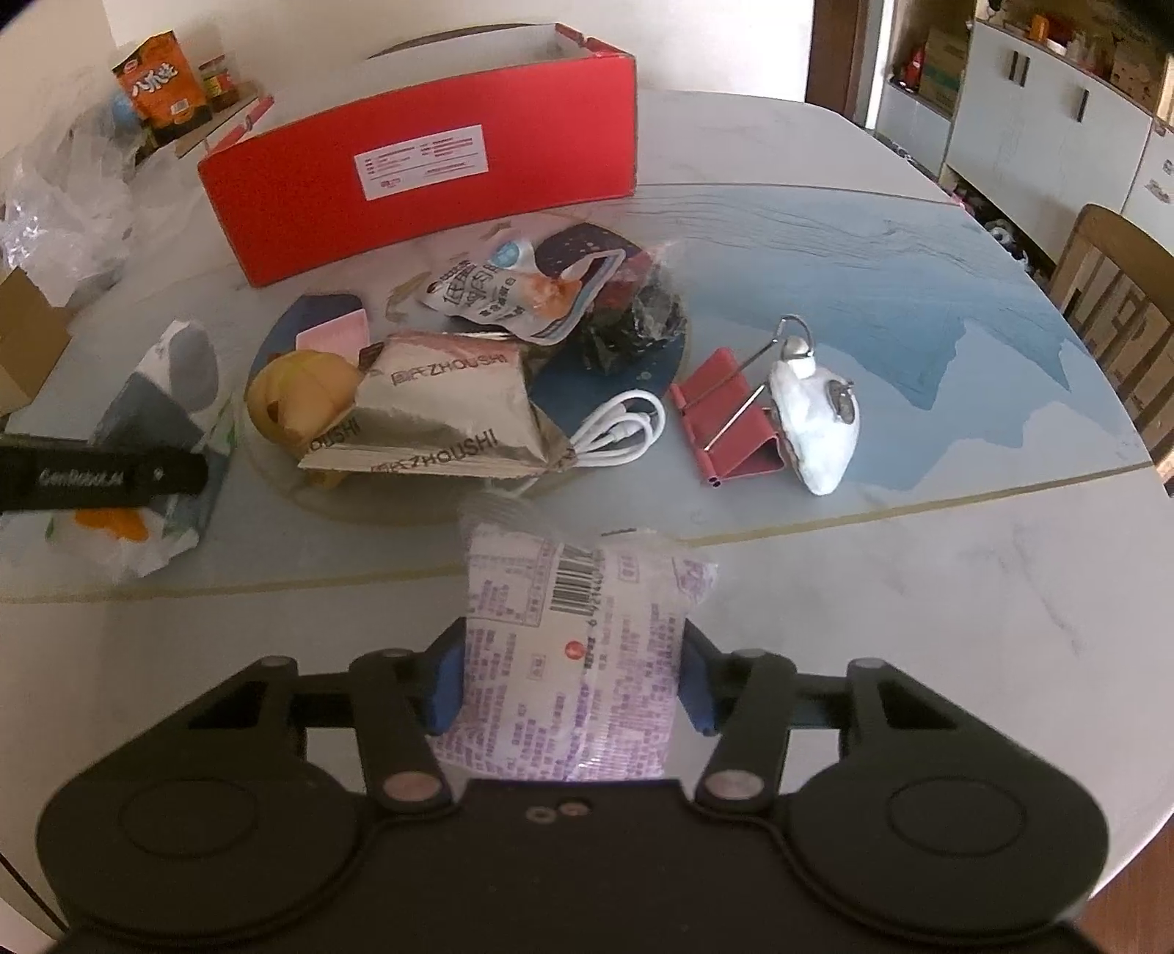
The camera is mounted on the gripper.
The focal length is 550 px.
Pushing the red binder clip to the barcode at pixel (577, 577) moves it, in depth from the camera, closer
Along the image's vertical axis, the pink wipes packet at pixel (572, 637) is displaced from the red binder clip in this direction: down.
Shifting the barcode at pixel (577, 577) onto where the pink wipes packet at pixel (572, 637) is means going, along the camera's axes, 0.0 inches to the left, 0.5 inches down and 0.3 inches back.
